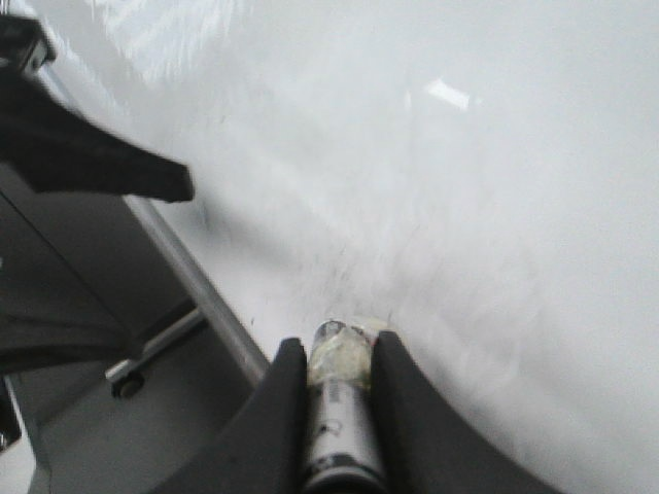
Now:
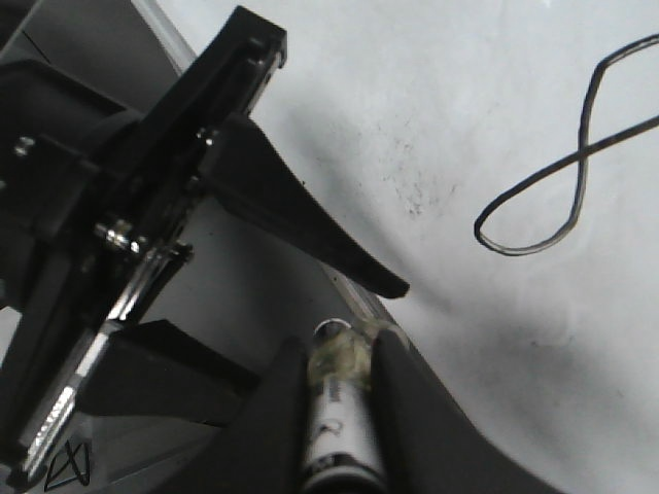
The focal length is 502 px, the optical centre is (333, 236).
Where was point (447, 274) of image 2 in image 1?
hidden
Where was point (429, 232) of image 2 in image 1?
hidden
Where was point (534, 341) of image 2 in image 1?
hidden
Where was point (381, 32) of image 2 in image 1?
[309, 173]
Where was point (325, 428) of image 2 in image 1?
on the gripper
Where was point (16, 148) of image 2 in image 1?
out of view
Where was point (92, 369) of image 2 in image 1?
out of view
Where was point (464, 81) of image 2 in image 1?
[385, 211]
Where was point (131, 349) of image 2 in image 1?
moved
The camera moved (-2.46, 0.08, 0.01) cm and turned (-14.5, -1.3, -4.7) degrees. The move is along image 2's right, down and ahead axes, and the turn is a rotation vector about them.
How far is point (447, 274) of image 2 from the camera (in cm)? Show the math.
In image 1: hidden, so can't triangulate
Depth ≈ 23.9 cm
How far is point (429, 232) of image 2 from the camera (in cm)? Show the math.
In image 1: hidden, so can't triangulate
Depth ≈ 24.2 cm
